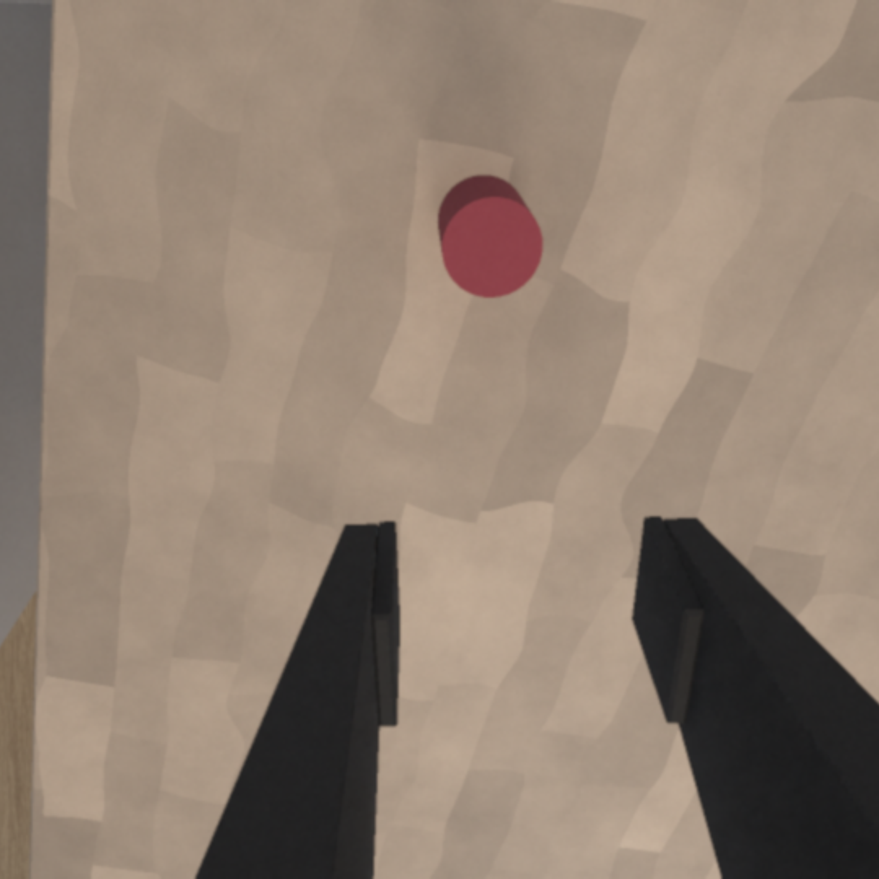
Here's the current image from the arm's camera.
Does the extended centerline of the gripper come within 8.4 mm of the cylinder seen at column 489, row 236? No
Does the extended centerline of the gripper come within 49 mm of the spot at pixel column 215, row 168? No
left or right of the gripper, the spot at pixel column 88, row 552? left
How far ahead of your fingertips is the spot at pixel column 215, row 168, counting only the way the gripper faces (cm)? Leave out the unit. 28.9
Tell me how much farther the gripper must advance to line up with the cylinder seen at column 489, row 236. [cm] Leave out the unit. 23.8
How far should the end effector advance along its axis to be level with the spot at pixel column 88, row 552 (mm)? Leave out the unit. 282
